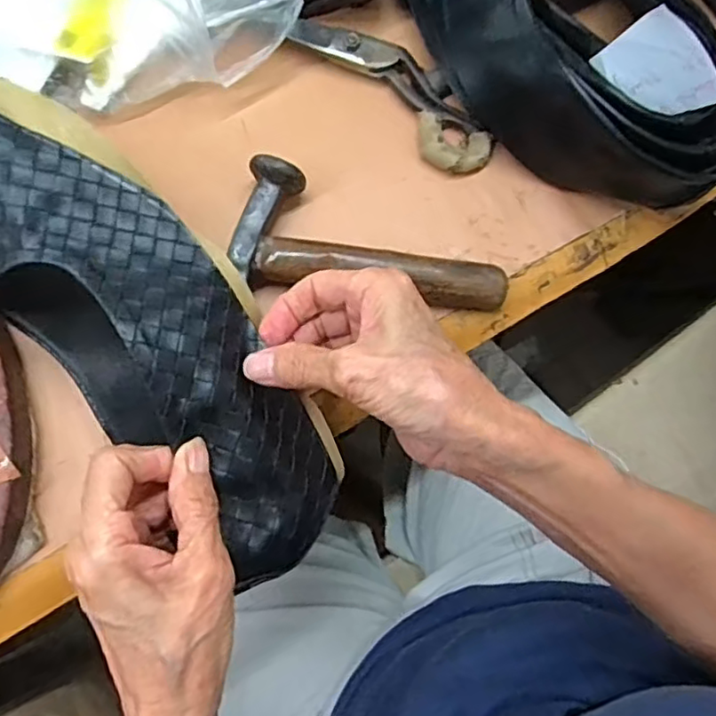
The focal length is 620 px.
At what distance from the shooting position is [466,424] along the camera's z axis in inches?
9.66

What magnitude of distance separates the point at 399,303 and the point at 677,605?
0.570ft

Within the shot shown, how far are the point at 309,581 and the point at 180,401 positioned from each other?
10.22 inches

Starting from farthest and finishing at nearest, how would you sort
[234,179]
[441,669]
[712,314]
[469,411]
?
[712,314]
[234,179]
[441,669]
[469,411]

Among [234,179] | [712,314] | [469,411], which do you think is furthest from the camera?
[712,314]

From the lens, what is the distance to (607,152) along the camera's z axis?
31.8cm

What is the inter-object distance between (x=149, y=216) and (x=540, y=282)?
0.22 meters

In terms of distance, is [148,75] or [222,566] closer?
[222,566]

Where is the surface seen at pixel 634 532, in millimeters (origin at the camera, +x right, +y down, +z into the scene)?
(114, 71, 262)

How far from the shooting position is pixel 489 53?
33.5cm

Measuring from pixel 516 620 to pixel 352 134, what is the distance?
0.964 feet

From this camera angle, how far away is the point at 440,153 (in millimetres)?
360

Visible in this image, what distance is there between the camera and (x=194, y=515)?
0.851 ft

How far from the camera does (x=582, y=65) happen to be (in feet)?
1.02

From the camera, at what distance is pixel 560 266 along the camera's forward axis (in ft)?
1.20

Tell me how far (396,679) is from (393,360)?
0.20 meters

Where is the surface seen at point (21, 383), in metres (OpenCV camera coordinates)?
(-0.174, 0.012, 0.321)

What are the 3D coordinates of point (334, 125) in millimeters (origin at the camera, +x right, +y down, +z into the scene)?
(-14, -144, 369)

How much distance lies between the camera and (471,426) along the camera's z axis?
245mm

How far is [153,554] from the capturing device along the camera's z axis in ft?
0.83

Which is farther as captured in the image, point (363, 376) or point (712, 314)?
point (712, 314)

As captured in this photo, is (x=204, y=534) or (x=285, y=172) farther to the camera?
(x=285, y=172)

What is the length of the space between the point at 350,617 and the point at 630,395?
1.092ft
